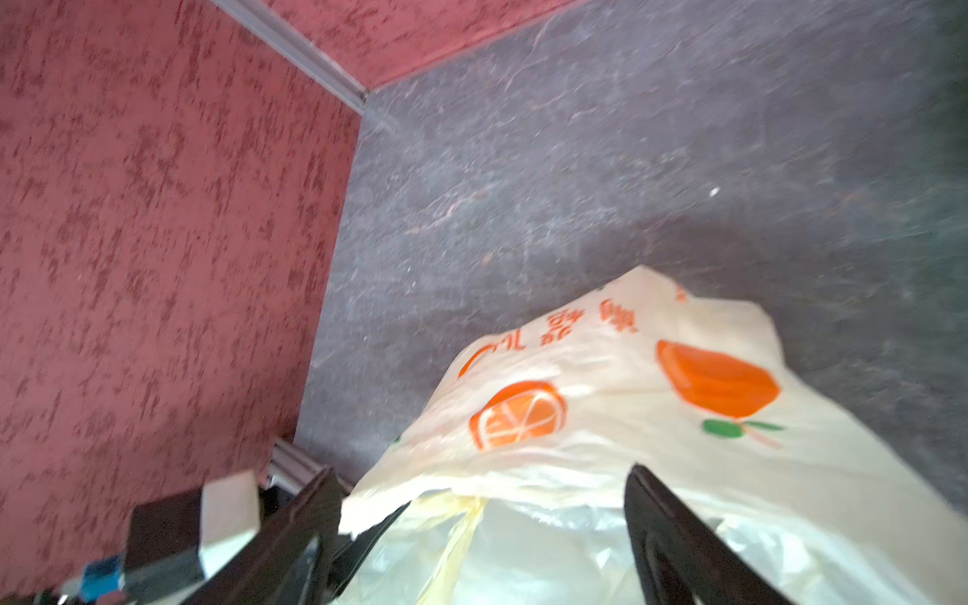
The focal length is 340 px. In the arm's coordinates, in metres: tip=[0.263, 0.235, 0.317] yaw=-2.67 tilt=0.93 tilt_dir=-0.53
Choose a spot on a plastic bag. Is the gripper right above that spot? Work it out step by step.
Plastic bag: pixel (519, 410)
Spot straight below the gripper: (593, 444)
Gap right in the picture ≈ -0.042 m
Gap up in the picture ≈ 0.015 m
Picture right, in the arm's axes = (cos(yaw), sin(yaw)) = (cos(-2.67), sin(-2.67)) = (-0.891, -0.454)
Picture up, in the arm's axes = (-sin(yaw), cos(yaw)) = (0.454, -0.891)
Move = gap right · picture right + gap up · picture up = -0.042 · (-0.891, -0.454) + 0.015 · (0.454, -0.891) = (0.044, 0.006) m
New position = tip + move = (0.263, 0.235) + (0.044, 0.006) = (0.307, 0.241) m
Length of the move = √(0.044² + 0.006²) = 0.044 m
Lined up (within 0.02 m)? 0.044 ≥ 0.02, so no
